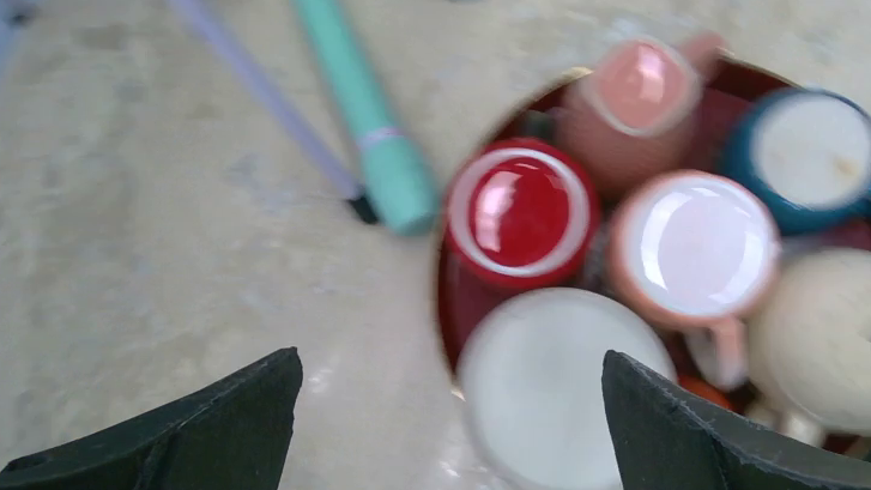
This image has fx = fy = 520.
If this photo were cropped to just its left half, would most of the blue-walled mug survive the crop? no
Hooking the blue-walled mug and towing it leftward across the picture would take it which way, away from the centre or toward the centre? toward the centre
